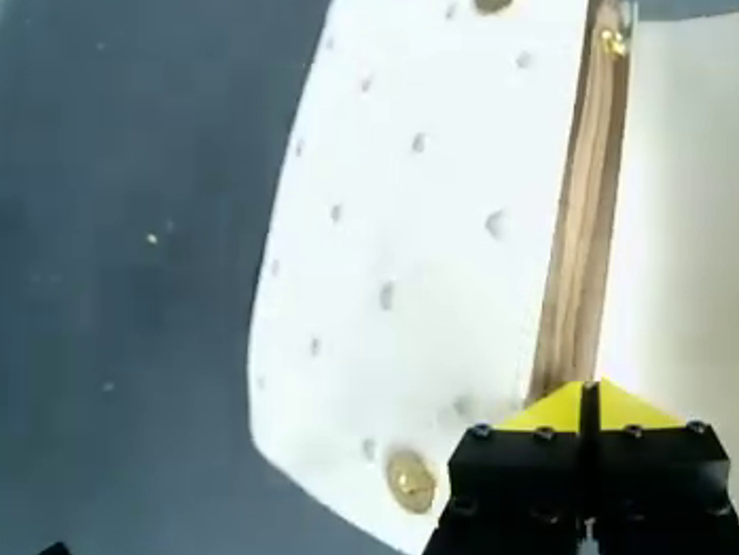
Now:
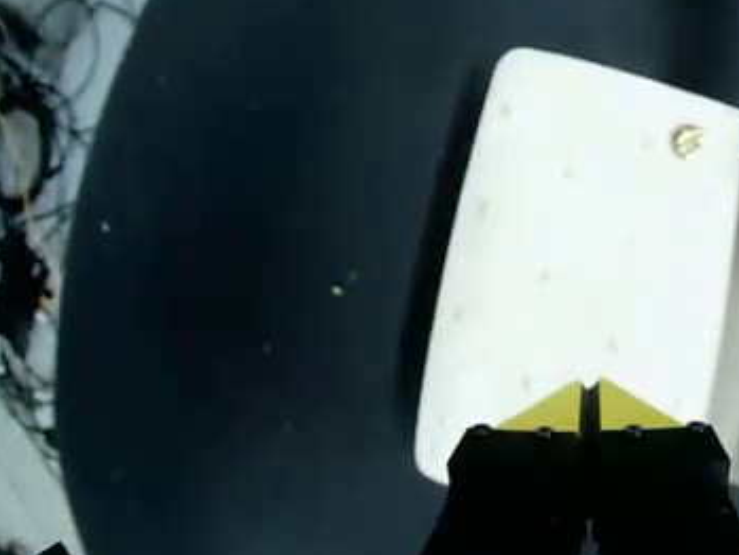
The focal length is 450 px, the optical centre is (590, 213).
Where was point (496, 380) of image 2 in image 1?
[293, 347]
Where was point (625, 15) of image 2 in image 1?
out of view
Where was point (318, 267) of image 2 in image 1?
[150, 215]
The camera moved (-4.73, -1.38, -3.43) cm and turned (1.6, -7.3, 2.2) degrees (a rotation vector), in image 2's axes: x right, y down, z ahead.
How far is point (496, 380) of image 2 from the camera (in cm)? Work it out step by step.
Same point in image 1: (293, 347)
Lens distortion: too large to triangulate
Depth ≈ 17.4 cm
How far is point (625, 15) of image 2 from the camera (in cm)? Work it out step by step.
Same point in image 1: out of view, so can't triangulate
Depth ≈ 32.0 cm
